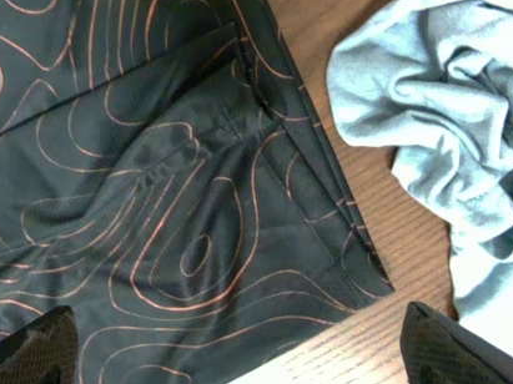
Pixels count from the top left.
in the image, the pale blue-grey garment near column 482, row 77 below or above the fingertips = above
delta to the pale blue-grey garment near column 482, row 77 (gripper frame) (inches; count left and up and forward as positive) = [-5, 2, 5]
